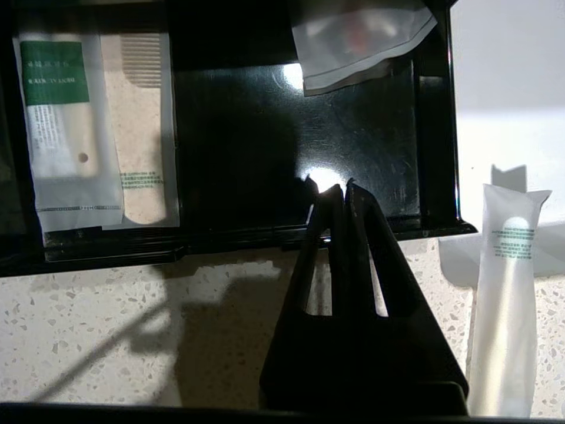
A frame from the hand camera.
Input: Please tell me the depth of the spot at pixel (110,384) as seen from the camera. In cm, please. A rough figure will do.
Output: About 22 centimeters
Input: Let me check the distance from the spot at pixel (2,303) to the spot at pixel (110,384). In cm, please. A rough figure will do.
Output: About 7 centimeters
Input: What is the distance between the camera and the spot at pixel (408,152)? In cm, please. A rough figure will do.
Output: About 20 centimeters
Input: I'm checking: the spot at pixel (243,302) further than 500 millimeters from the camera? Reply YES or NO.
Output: NO
